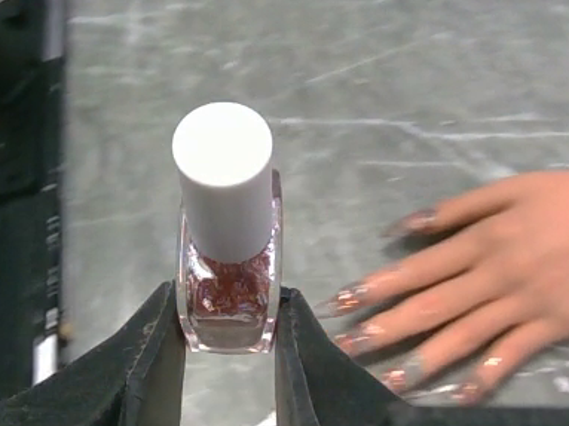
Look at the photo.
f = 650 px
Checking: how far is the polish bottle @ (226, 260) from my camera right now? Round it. Around 12 cm.
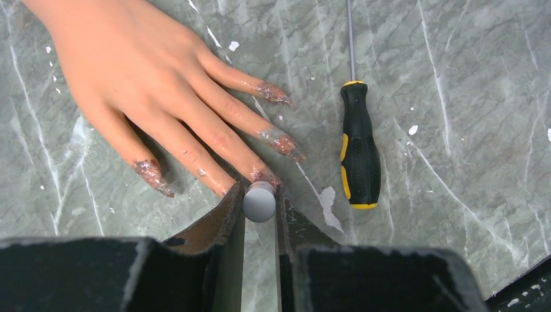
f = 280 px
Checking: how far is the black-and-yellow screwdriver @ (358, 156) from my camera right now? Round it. Around 18 cm.
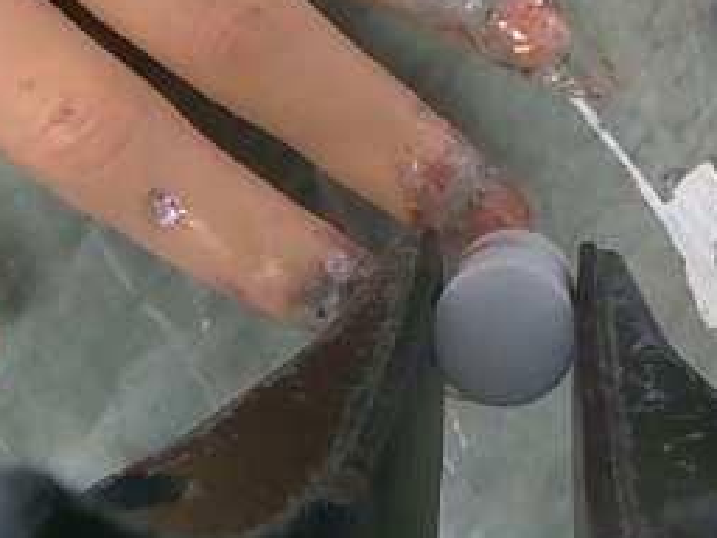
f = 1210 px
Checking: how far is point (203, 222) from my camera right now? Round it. Around 15 cm.
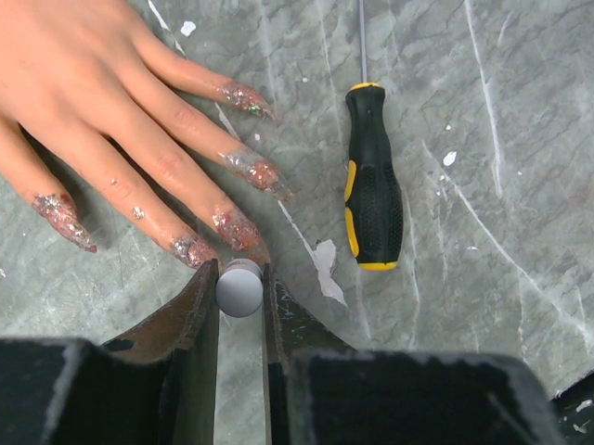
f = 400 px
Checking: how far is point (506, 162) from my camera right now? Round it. Around 21 cm.
